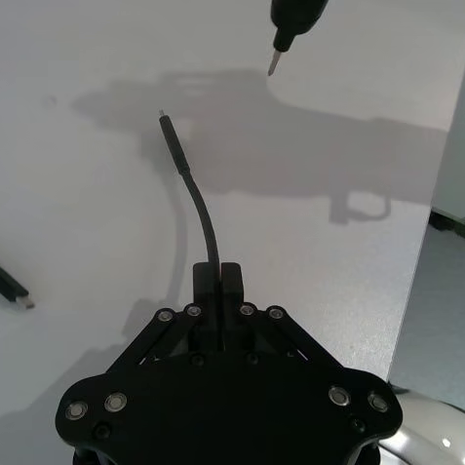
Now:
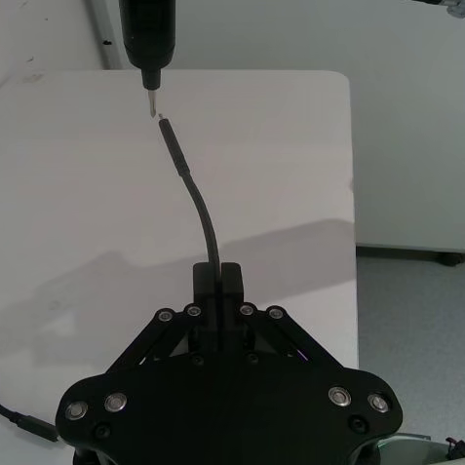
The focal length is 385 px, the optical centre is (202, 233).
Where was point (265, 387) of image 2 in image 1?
on the gripper
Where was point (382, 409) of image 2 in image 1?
on the gripper
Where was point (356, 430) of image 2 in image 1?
on the gripper
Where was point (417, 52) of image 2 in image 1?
out of view
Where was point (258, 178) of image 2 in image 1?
[352, 39]
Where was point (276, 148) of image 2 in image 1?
[382, 11]
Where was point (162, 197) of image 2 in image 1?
[229, 18]
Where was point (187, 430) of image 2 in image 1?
on the gripper
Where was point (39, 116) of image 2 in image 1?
out of view
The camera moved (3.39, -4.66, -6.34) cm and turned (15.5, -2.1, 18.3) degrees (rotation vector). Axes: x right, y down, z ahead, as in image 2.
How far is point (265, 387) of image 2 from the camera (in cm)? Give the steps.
Match in image 1: it moves with the camera, so can't triangulate
Estimated depth ≈ 10.5 cm
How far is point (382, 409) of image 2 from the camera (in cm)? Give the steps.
Match in image 1: it moves with the camera, so can't triangulate
Estimated depth ≈ 10.0 cm
